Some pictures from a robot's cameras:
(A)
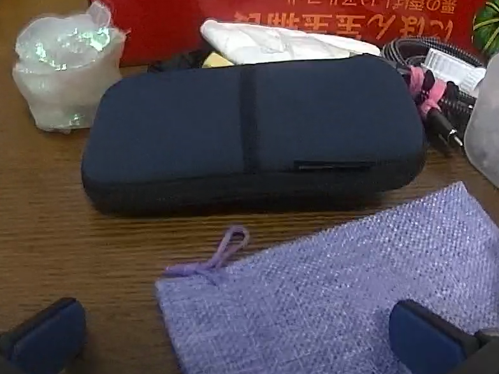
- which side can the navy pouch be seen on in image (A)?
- Right
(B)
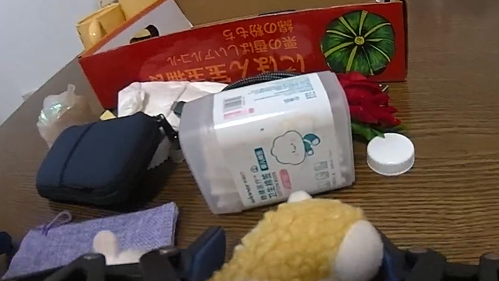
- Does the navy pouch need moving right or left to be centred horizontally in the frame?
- Right
